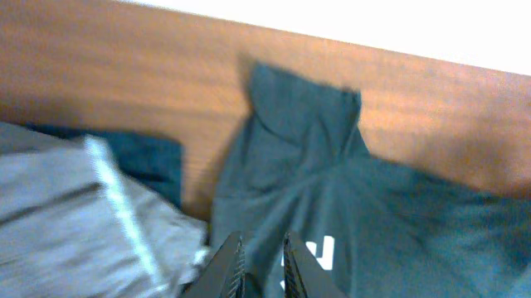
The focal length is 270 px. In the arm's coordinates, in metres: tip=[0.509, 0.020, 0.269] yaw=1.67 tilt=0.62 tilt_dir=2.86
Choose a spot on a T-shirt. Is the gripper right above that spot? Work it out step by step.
T-shirt: pixel (410, 236)
Spot straight below the gripper: (211, 195)
Error right in the picture: about 0.323 m
Error up in the picture: about -0.069 m
Picture right, in the arm's axes = (cos(yaw), sin(yaw)) = (cos(1.67), sin(1.67)) = (-0.099, 0.995)
Picture up, in the arm's axes = (-sin(yaw), cos(yaw)) = (-0.995, -0.099)
Move = error right * picture right + error up * picture up = 0.323 * (-0.099, 0.995) + (-0.069) * (-0.995, -0.099) = (0.037, 0.328) m
New position = tip + move = (0.509, 0.020) + (0.037, 0.328) = (0.546, 0.348) m
Distance to move = sqrt(0.037^2 + 0.328^2) = 0.330 m
Lined up (within 0.02 m)? 0.330 >= 0.02, so no
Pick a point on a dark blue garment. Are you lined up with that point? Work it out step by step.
Dark blue garment: pixel (146, 154)
Spot straight below the gripper: (211, 195)
Error right in the picture: about -0.084 m
Error up in the picture: about 0.054 m
Picture right, in the arm's axes = (cos(yaw), sin(yaw)) = (cos(1.67), sin(1.67)) = (-0.099, 0.995)
Picture up, in the arm's axes = (-sin(yaw), cos(yaw)) = (-0.995, -0.099)
Move = error right * picture right + error up * picture up = -0.084 * (-0.099, 0.995) + 0.054 * (-0.995, -0.099) = (-0.045, -0.089) m
New position = tip + move = (0.509, 0.020) + (-0.045, -0.089) = (0.464, -0.069) m
Distance to move = sqrt((-0.045)^2 + (-0.089)^2) = 0.100 m
Lined up (within 0.02 m)? 0.100 >= 0.02, so no
